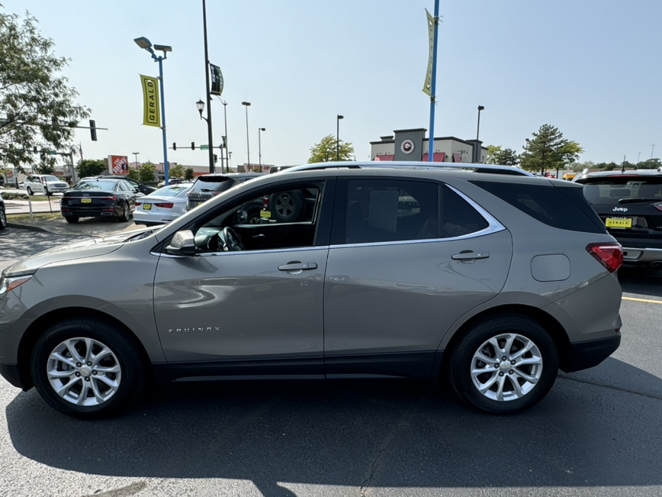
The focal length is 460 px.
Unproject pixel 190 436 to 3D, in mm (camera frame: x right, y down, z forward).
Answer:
(-911, 1213, 2944)

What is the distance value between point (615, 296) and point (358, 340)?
1816 millimetres

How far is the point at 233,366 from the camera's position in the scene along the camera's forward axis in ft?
10.0

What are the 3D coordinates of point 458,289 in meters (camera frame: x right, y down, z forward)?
(0.84, 0.27, 3.05)

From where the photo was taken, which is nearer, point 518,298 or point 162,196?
point 518,298

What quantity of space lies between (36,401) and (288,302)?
212cm

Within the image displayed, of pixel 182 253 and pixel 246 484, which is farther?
pixel 182 253

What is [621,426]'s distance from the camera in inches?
123

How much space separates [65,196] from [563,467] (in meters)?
16.4

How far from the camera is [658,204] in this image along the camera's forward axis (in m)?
6.61

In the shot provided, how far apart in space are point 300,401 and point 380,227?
1435mm

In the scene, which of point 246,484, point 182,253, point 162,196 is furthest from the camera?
point 162,196

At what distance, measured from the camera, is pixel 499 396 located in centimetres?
324

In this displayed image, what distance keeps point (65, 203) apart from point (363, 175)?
15.1 meters

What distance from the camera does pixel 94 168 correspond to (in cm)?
6832

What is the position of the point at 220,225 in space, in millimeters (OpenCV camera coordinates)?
(-931, -191, 3854)

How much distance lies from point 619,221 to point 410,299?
17.4ft

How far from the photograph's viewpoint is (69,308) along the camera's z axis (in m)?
2.99

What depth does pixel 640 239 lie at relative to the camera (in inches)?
264

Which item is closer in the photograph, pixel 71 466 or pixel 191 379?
pixel 71 466

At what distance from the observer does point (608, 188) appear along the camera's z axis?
7007 millimetres

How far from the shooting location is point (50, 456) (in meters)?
2.71

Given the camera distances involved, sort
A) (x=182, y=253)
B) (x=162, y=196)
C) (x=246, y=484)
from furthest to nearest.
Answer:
(x=162, y=196) → (x=182, y=253) → (x=246, y=484)
